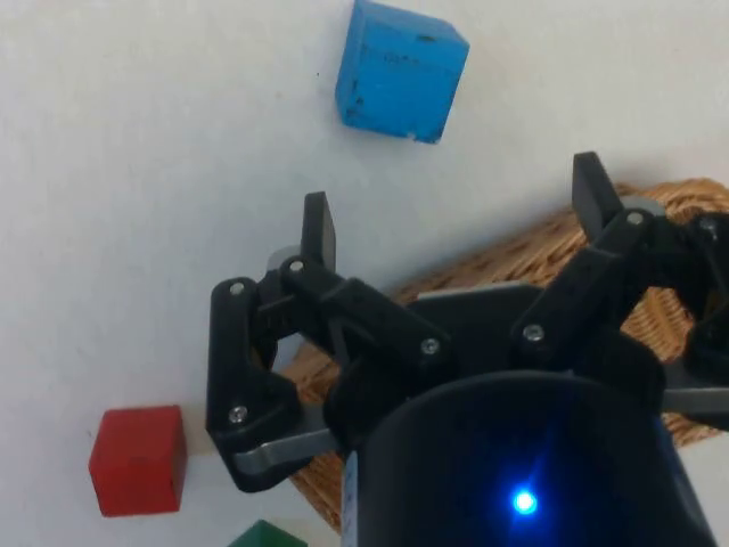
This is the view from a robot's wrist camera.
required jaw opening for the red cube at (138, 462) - 2.5 inches
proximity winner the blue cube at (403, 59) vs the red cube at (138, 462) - the blue cube
